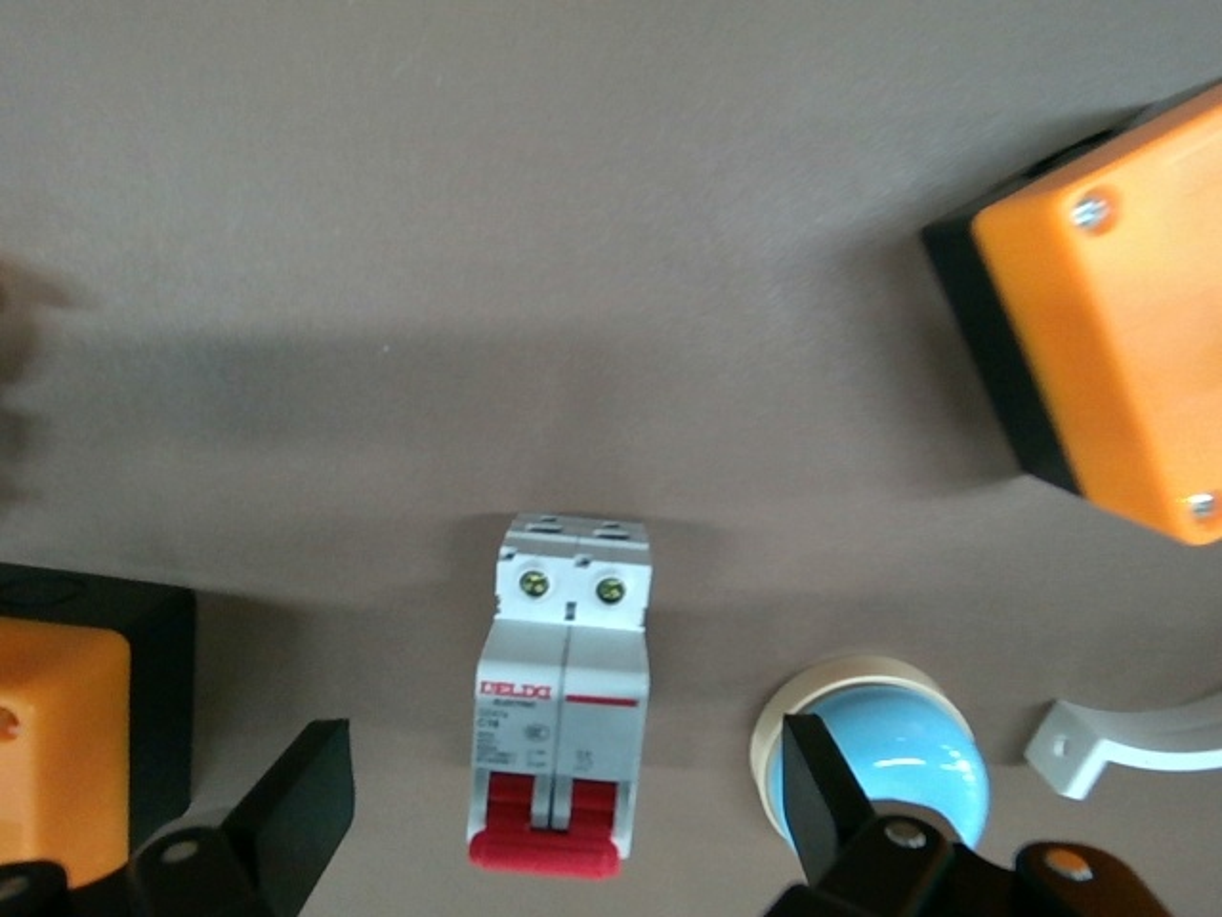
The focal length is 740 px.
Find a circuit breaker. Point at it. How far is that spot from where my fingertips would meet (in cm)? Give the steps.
Where the fingertips would meet: at (566, 730), depth ≈ 16.4 cm
Circuit breaker: at (562, 679), depth ≈ 15.4 cm
Ahead = object depth - fingertip depth = 15.4 - 16.4 = -1.0 cm
Right of the fingertips ≈ 0.0 cm
Down from the fingertips ≈ -1.4 cm
Total distance = √(ahead² + right² + down²) = √((-1.0)² + 0.0² + (-1.4)²) = 1.7 cm
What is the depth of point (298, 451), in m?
0.208
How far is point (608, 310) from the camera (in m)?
0.200
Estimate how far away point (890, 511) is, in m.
0.211
